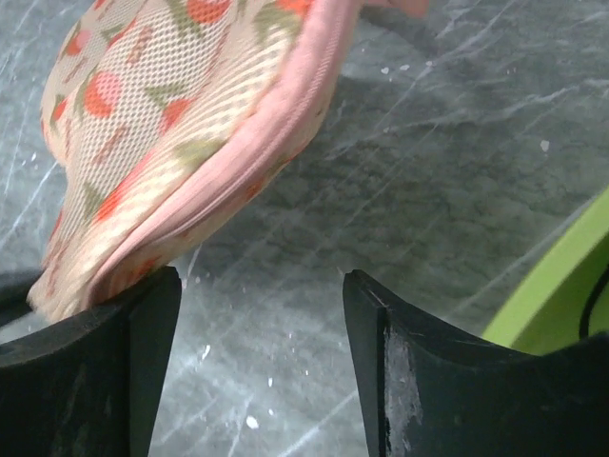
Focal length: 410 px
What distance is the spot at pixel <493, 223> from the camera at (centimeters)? 22 centimeters.
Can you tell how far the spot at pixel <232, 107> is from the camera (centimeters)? 10 centimeters.
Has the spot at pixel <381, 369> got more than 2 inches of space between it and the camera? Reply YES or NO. YES.
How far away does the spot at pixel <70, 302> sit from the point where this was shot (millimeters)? 106 millimeters.
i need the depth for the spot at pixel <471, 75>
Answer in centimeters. 23 centimeters.
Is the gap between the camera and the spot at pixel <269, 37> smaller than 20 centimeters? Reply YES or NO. YES.
